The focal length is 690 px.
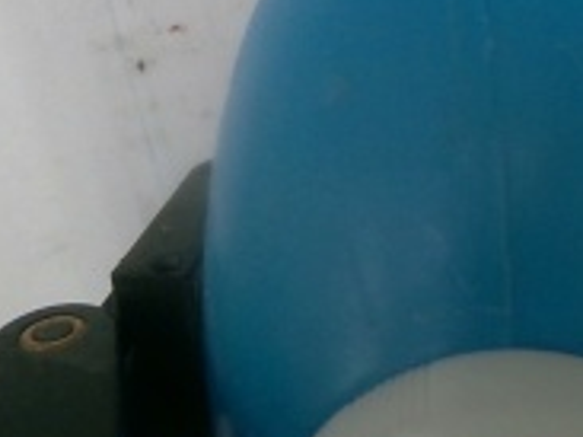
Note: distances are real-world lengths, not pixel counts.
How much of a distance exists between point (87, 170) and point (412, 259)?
7.44 inches

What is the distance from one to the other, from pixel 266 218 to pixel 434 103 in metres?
0.022

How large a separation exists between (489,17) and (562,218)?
0.076ft

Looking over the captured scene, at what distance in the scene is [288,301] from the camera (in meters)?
0.072

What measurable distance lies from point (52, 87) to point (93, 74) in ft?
0.048

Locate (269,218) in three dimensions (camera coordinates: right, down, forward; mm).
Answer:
(-2, 0, 75)

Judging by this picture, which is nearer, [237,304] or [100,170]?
[237,304]

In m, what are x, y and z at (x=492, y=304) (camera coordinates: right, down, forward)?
(0.019, 0.008, 0.065)

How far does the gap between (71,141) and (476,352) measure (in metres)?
0.196

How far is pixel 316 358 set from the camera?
69 mm

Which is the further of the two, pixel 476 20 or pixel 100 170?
pixel 100 170

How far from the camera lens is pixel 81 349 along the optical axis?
74mm

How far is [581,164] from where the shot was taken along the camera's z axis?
68 millimetres

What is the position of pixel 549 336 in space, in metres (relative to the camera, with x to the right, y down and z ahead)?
(0.025, 0.011, 0.064)

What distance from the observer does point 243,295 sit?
7.6 cm

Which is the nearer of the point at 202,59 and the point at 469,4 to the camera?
the point at 469,4

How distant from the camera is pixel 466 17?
72 millimetres

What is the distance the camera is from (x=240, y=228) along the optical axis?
7.7 centimetres

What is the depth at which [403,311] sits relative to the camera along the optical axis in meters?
0.067

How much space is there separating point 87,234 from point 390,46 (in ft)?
0.628

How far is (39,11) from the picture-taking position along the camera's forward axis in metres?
0.223
